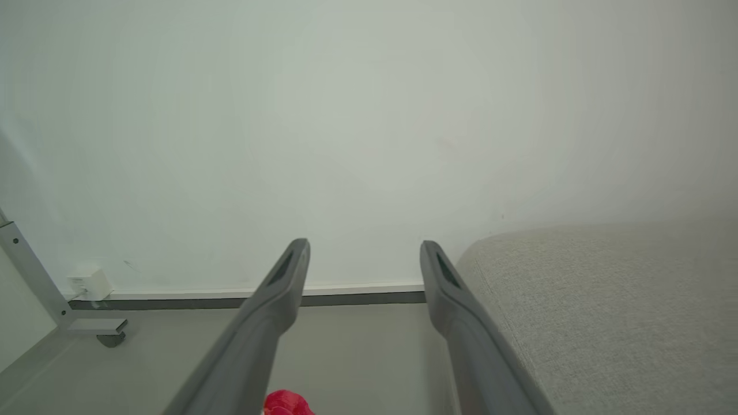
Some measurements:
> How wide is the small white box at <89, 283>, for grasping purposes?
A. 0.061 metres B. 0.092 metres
B.
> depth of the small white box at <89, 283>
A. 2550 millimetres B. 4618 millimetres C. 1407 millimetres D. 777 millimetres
D.
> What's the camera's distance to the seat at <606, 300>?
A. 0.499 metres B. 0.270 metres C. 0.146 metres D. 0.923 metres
B.
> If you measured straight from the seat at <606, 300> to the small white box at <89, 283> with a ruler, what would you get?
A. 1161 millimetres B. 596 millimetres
A.
